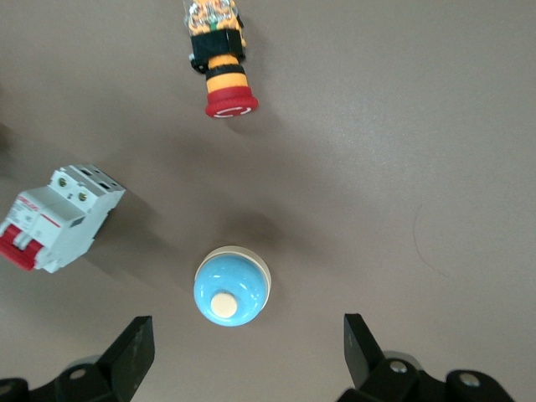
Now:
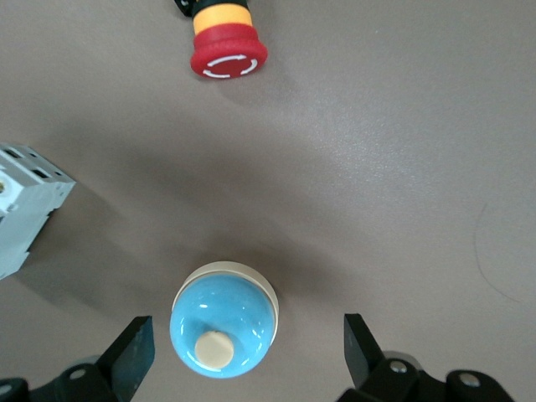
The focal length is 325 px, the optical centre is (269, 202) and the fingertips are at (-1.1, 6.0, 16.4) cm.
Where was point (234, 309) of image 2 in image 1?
[238, 279]
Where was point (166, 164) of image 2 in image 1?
[189, 176]
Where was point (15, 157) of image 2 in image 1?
[88, 174]
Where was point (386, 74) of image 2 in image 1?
[345, 111]
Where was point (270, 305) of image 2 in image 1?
[264, 276]
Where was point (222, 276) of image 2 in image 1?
[229, 256]
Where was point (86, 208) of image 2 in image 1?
[133, 208]
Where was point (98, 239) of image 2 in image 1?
[142, 229]
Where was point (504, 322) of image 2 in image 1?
[437, 290]
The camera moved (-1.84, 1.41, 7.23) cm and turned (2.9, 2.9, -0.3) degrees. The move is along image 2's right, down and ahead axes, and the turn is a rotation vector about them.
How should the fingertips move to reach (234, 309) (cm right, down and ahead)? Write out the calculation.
In image 1: (238, 279)
Lens distortion: small
With the camera's turn undone = (238, 279) rotated by (-2.9, -2.9, 0.3) degrees = (220, 297)
Parallax in x = 220 − 234 = -14 px
Pixels from centre = 220 − 269 = -49 px
Depth = (focal length × move right − pixels from centre × move ahead) ÷ parallax = (325 × (-1.84) − (-49) × 7.23) ÷ (-14) = (-598 − (-354.27)) ÷ (-14) = -243.73 ÷ (-14) = 17.4 cm
Right of the camera = (x − centre x) × depth ÷ focal length = (234 − 269) × 17.4 ÷ 325 = -1.9 cm
Down from the camera = (y − centre y) × depth ÷ focal length = (309 − 202) × 17.4 ÷ 325 = 5.7 cm
Offset = (right, down, depth) − fingertips = (-1.9, 5.7, 17.4) − (-1.1, 6.0, 16.4) = (-0.8, -0.3, 1.0) cm
Between the fingers? maybe
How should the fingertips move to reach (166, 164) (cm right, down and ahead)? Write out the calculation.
In image 1: (189, 176)
Lens distortion: small
With the camera's turn undone = (189, 176) rotated by (-2.9, -2.9, 0.3) degrees = (172, 192)
Parallax in y = 192 − 164 = 28 px
Pixels from centre = 192 − 202 = -10 px
Depth = (focal length × move down − pixels from centre × move ahead) ÷ parallax = (325 × 1.41 − (-10) × 7.23) ÷ 28 = (458.25 − (-72.3)) ÷ 28 = 530.55 ÷ 28 = 18.9 cm
Right of the camera = (x − centre x) × depth ÷ focal length = (166 − 269) × 18.9 ÷ 325 = -6.0 cm
Down from the camera = (y − centre y) × depth ÷ focal length = (164 − 202) × 18.9 ÷ 325 = -2.2 cm
Offset = (right, down, depth) − fingertips = (-6.0, -2.2, 18.9) − (-1.1, 6.0, 16.4) = (-4.9, -8.2, 2.5) cm
Between the fingers? no
